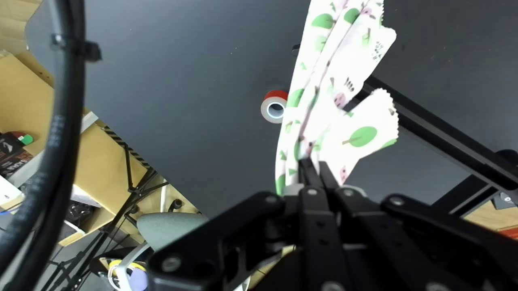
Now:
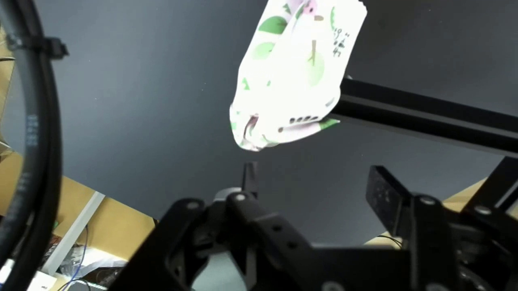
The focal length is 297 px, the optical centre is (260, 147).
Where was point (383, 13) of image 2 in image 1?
[408, 38]
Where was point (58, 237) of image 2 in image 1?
[28, 155]
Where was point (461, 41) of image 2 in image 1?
[462, 82]
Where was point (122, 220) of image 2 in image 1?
[95, 157]
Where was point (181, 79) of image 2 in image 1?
[216, 38]
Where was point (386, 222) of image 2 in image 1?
on the gripper
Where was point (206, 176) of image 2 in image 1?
[206, 134]
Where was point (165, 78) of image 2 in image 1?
[202, 32]
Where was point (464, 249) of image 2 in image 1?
on the gripper
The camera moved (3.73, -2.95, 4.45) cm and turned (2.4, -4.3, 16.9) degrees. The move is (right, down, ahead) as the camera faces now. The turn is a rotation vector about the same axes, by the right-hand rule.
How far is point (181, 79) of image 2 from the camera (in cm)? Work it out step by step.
Match in image 1: (216, 38)
Lens distortion: small
Without the rotation = (216, 38) rotated by (-2.4, 4.3, -16.9) degrees = (212, 67)
Parallax in x = 212 - 181 = 31 px
Pixels from centre = 212 - 260 = -48 px
Depth = (focal length * move right - pixels from centre * move ahead) / parallax = (297 * 3.73 - (-48) * 4.45) / 31 = (1107.81 - (-213.6)) / 31 = 1321.41 / 31 = 42.6 cm
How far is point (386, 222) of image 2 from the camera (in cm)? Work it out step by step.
Match in image 1: it moves with the camera, so can't triangulate
Depth by eye: about 14.8 cm
